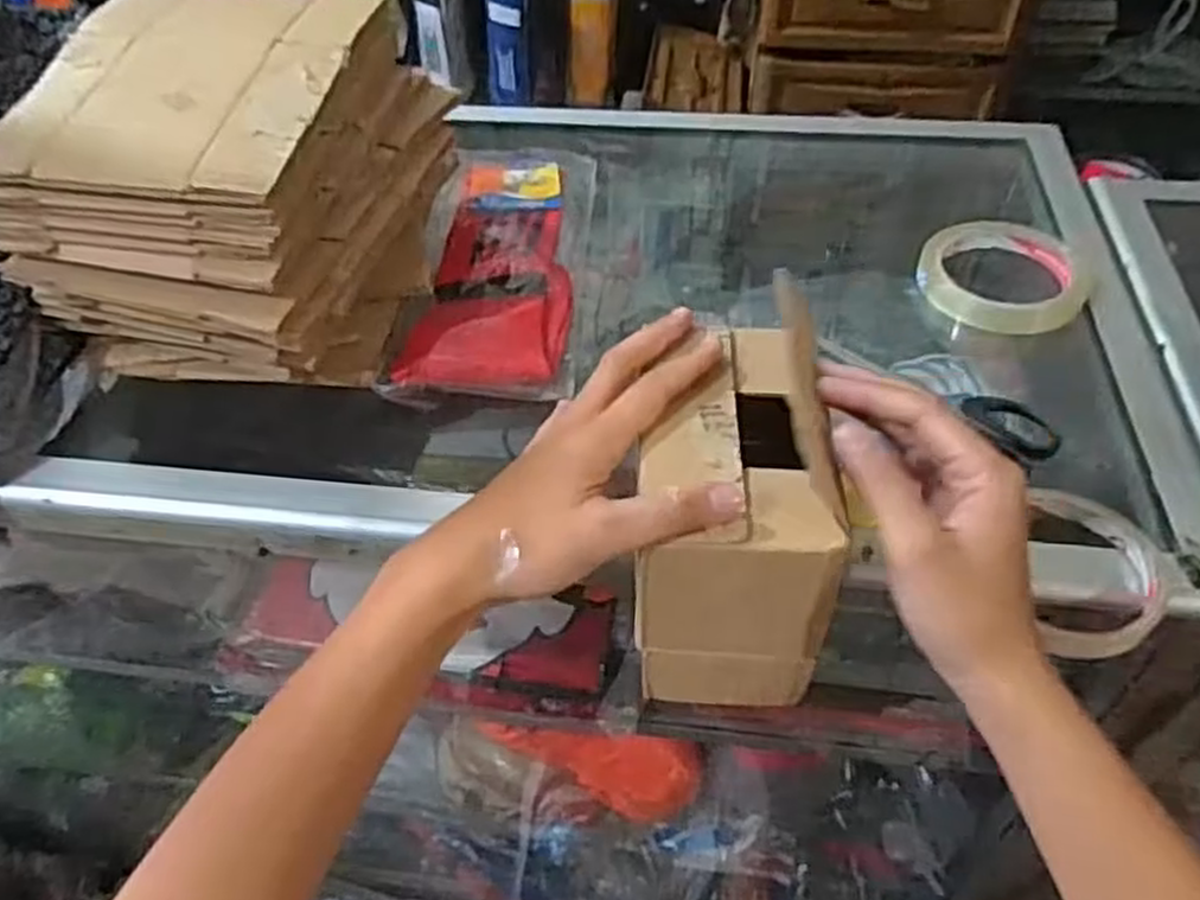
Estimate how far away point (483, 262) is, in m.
0.59
